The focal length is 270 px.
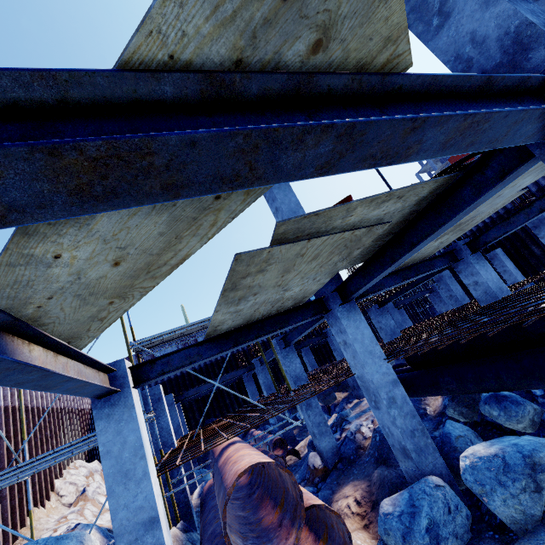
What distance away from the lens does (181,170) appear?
42.6 inches

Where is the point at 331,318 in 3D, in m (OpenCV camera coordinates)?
(1.44, 1.13, 6.62)

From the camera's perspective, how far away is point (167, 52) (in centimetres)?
104

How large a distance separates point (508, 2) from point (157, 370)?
670 cm

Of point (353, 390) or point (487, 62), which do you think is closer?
point (487, 62)

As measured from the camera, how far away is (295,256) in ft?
11.5

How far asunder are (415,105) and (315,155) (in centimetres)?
99

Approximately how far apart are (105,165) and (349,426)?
13357 mm

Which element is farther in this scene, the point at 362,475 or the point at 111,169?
the point at 362,475

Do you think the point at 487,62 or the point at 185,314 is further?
the point at 185,314

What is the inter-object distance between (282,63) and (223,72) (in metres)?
0.29

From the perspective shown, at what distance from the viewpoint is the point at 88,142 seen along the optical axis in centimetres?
84

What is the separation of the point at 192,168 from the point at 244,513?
24.4ft

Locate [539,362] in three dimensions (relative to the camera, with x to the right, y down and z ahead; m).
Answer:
(4.67, 1.57, 4.77)

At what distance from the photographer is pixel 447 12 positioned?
9.47ft

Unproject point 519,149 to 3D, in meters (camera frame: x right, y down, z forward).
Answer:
(2.60, -1.30, 2.88)

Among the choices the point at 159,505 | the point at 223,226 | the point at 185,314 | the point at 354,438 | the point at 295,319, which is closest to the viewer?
the point at 223,226

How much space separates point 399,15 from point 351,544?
22.5 ft

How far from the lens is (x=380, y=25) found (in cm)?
129

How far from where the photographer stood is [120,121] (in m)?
1.11

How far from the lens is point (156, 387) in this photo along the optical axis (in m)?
9.16

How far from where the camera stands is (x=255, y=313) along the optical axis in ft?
17.6

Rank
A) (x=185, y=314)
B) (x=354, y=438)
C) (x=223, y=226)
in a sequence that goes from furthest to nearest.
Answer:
(x=185, y=314), (x=354, y=438), (x=223, y=226)
